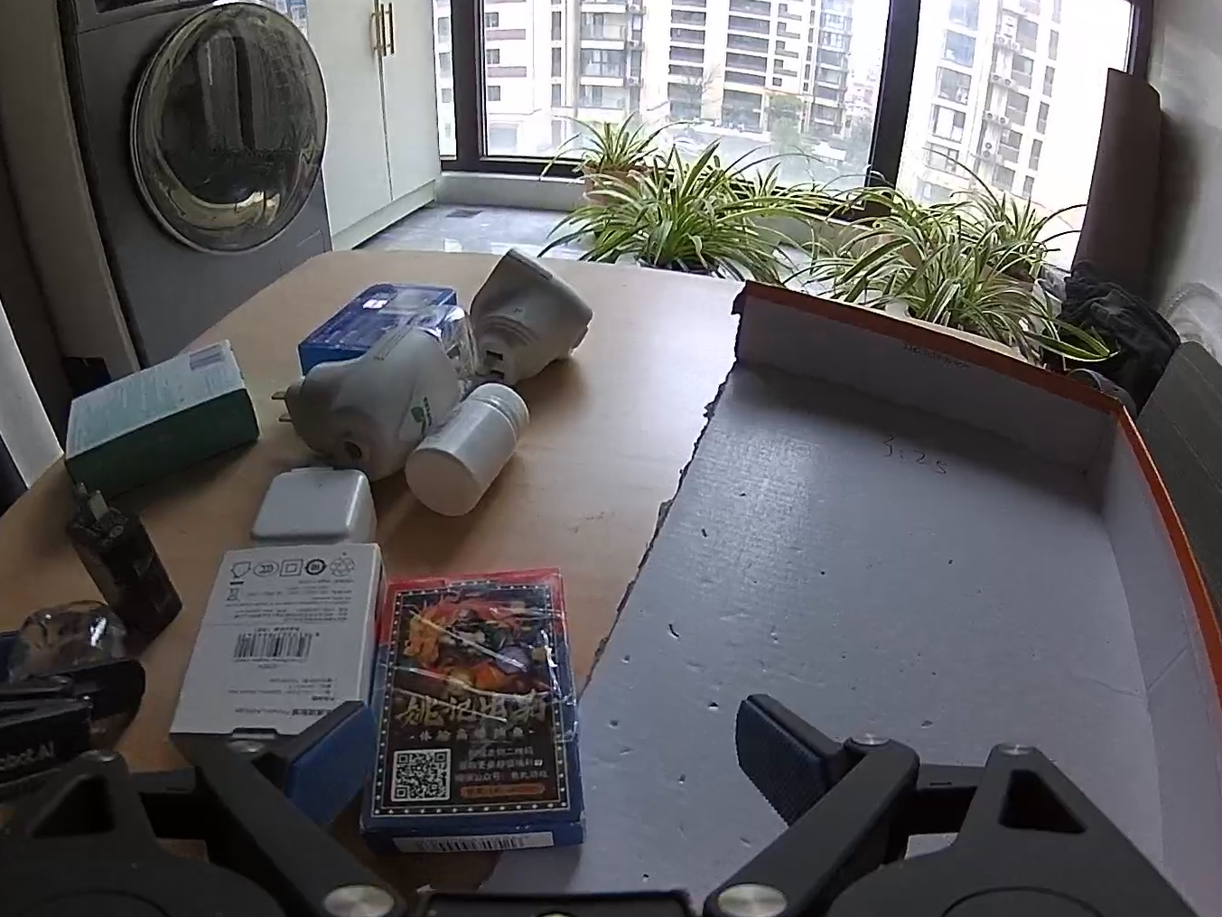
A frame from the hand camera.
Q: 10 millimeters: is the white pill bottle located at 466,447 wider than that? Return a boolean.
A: true
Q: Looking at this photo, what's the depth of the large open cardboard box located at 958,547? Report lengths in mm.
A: 251 millimeters or so.
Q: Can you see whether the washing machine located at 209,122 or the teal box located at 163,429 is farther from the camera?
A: The washing machine is further away.
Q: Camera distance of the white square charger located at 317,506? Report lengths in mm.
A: That's 234 millimeters.
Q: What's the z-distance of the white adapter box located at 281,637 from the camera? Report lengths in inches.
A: I'd say 7.1 inches.
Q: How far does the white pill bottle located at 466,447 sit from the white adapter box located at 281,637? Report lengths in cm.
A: Somewhere around 10.8 centimeters.
